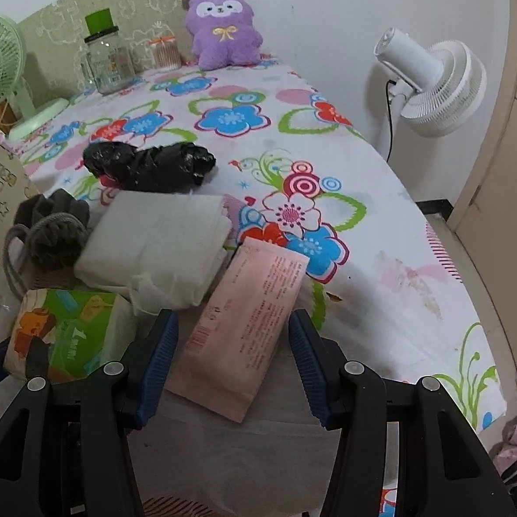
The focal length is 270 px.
Before I do anything, I need to know how wide the pink packet at 221,367 is. [cm] About 3.8 centimetres.
Which of the pink packet at 221,367 and the white fan at 437,91 is at the greater distance from the camera? The white fan.
